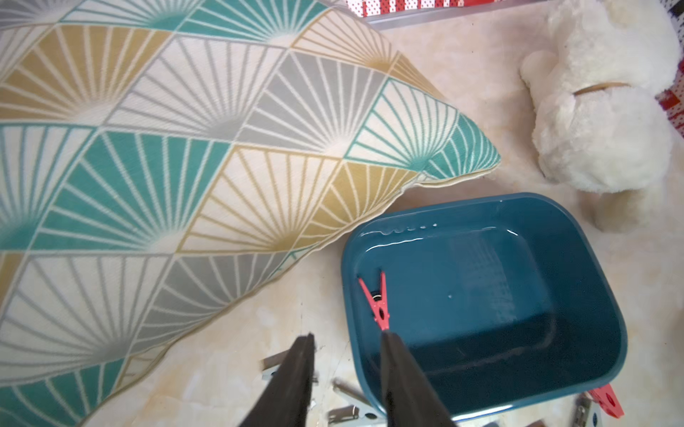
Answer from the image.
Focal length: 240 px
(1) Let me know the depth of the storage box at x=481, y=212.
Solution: About 26.8 cm
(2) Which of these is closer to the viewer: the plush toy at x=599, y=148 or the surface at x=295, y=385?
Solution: The surface at x=295, y=385
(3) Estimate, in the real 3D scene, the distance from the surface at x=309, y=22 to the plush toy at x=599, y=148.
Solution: About 30.2 cm
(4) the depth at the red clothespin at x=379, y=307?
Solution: About 25.8 cm
